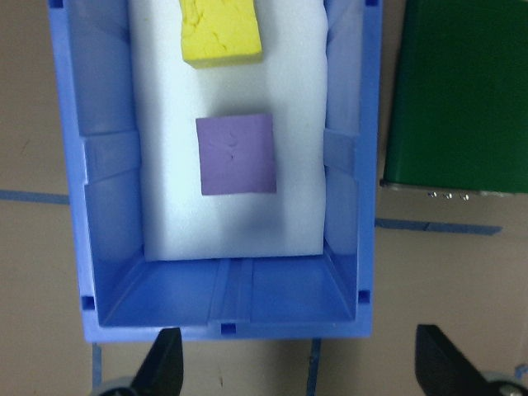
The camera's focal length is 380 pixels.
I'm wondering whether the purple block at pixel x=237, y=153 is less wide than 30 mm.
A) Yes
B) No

B

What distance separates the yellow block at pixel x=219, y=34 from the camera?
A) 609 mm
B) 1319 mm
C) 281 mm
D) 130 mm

C

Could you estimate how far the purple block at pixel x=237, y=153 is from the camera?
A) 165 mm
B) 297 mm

B

